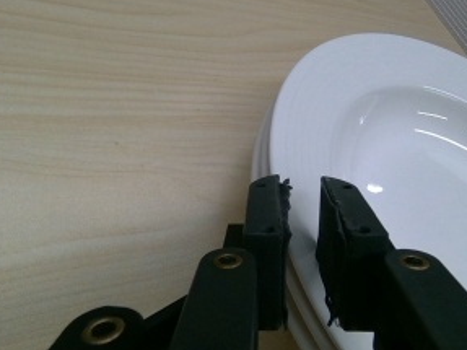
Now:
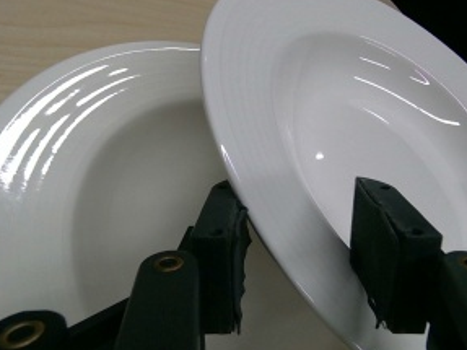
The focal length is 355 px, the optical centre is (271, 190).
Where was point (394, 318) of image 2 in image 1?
on the gripper
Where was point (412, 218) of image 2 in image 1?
on the gripper
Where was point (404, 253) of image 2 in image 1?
on the gripper
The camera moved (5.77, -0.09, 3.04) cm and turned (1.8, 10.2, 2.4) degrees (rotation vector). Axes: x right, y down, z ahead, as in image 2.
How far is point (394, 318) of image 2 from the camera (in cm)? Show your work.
In image 1: it moves with the camera, so can't triangulate
Depth ≈ 7.9 cm
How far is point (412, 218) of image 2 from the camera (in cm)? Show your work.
In image 1: it moves with the camera, so can't triangulate
Depth ≈ 7.9 cm
